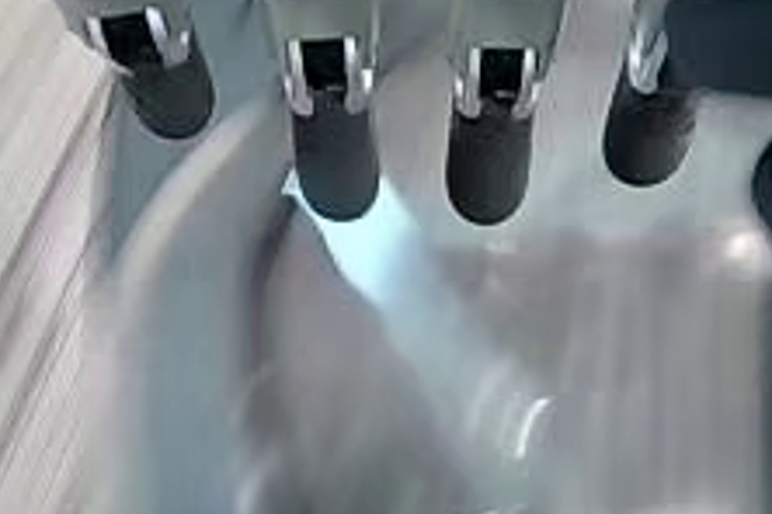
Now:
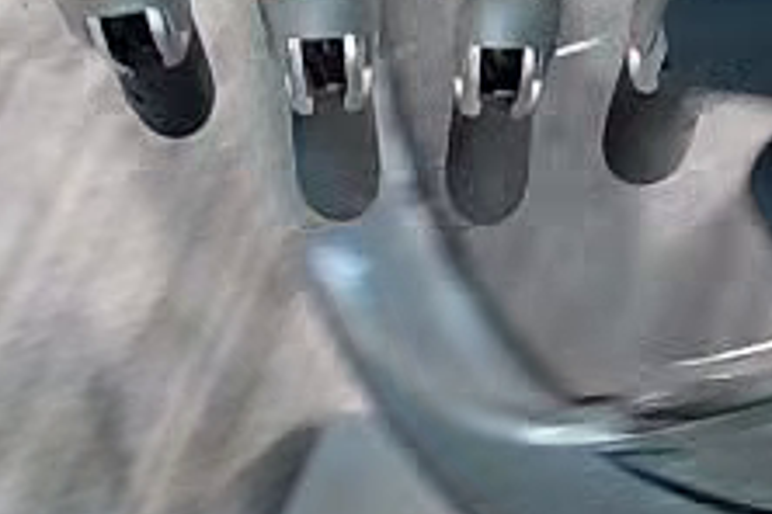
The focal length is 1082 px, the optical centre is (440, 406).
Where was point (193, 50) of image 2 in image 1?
on the gripper
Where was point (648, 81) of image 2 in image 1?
on the gripper
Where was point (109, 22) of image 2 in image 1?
on the gripper
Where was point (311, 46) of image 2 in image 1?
on the gripper
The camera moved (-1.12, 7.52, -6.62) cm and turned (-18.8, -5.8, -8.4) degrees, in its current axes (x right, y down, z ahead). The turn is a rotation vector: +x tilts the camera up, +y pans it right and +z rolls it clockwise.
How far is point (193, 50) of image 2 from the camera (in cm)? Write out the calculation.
In image 1: it moves with the camera, so can't triangulate
Estimated depth ≈ 16.2 cm
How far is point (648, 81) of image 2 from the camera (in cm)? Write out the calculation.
In image 1: it moves with the camera, so can't triangulate
Estimated depth ≈ 15.0 cm
